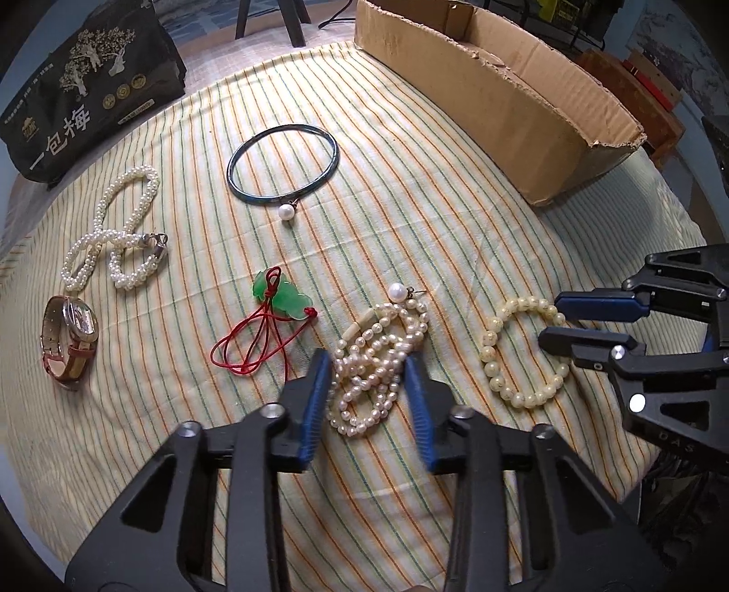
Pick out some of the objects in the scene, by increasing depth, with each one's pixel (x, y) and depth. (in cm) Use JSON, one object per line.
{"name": "white pearl necklace", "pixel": [367, 359], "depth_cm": 11.9}
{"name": "green jade pendant", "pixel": [287, 300], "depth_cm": 12.4}
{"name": "pearl earring", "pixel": [397, 293], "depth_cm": 12.7}
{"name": "white pearl necklace", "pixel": [543, 307], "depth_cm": 12.9}
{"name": "pearl earring", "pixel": [286, 211], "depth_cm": 13.6}

